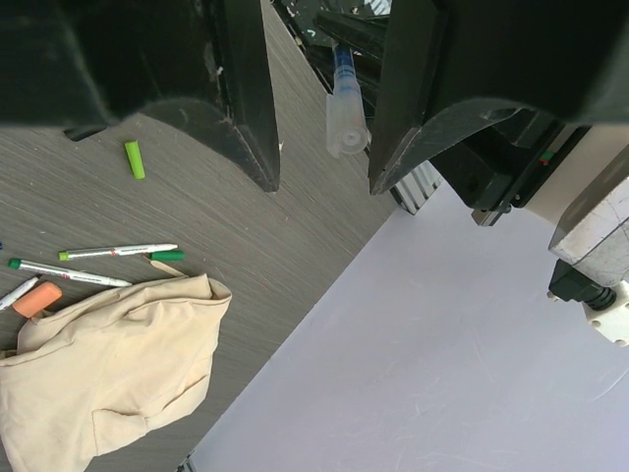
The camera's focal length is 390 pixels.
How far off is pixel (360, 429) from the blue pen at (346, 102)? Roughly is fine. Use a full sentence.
As the crow flies, the blue pen at (346, 102) to pixel (360, 429) is 681 mm.
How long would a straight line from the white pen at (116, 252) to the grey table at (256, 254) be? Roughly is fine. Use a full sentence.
The distance separating the white pen at (116, 252) and the grey table at (256, 254) is roughly 205 mm.
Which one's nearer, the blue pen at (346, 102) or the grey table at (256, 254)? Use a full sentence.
Of the two, the blue pen at (346, 102) and the grey table at (256, 254), the one nearest the camera is the blue pen.
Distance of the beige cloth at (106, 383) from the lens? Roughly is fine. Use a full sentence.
From the lens, the beige cloth at (106, 383) is about 490 mm away.
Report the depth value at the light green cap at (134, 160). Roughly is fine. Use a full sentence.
The picture puts the light green cap at (134, 160) at a depth of 403 mm.
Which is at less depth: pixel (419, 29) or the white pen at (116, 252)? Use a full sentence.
Of pixel (419, 29) and the white pen at (116, 252), nearest the camera position is pixel (419, 29).
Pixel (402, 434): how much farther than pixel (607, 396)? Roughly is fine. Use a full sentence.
Along the optical axis, pixel (402, 434) is offset behind pixel (607, 396) by 102 mm.
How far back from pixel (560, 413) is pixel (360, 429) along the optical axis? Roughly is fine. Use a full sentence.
The difference in camera distance, pixel (360, 429) minus pixel (560, 413), is 121 mm.
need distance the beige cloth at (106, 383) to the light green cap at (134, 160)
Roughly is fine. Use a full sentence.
The distance separating the beige cloth at (106, 383) and the light green cap at (134, 160) is roughly 294 mm.
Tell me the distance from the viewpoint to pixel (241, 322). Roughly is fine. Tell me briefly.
Pixel (241, 322) lies at roughly 654 mm from the camera.
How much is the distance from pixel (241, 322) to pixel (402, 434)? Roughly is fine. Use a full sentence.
The real-world distance between pixel (241, 322) and pixel (402, 434) is approximately 335 mm.
